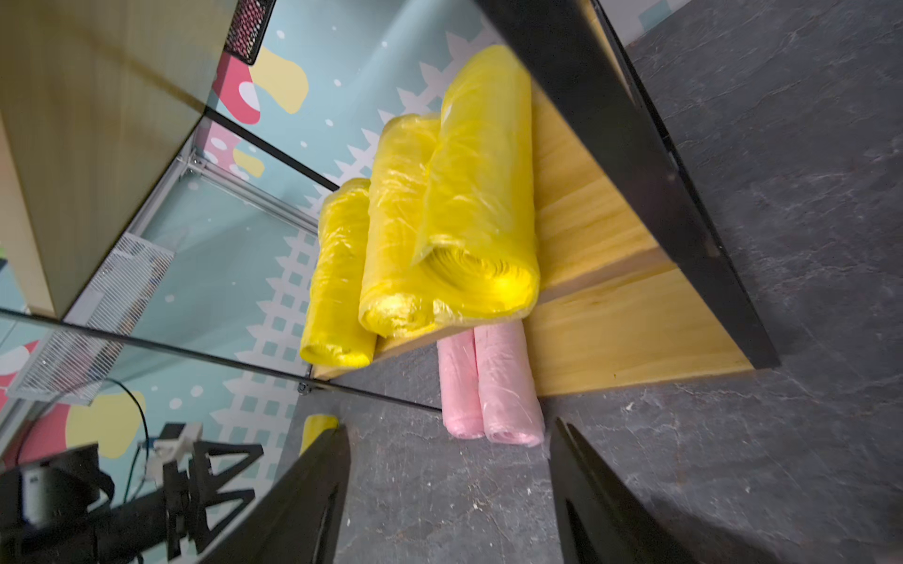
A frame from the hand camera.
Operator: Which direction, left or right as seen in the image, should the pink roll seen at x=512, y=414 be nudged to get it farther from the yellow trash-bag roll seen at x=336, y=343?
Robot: Right
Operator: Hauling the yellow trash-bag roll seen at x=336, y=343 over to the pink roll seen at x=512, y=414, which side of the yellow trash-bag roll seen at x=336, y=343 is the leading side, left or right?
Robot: Right
